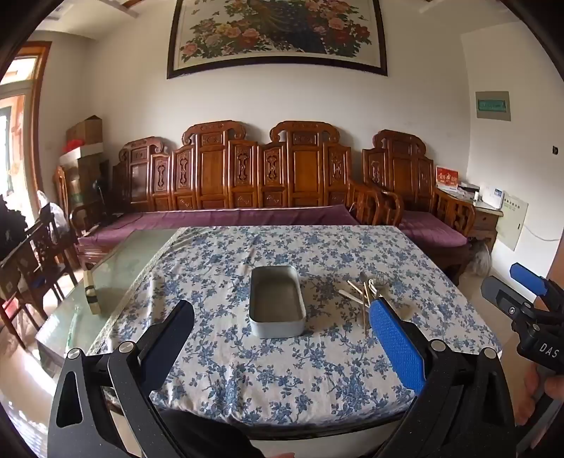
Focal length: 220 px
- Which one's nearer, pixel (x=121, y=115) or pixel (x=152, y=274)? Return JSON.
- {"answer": "pixel (x=152, y=274)"}
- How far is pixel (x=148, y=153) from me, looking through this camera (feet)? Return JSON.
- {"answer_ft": 4.9}
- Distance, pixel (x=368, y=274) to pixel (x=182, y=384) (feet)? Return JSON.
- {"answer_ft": 1.9}
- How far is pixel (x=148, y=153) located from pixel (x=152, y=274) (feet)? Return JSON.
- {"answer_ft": 4.6}
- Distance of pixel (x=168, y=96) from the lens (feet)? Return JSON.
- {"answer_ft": 4.4}
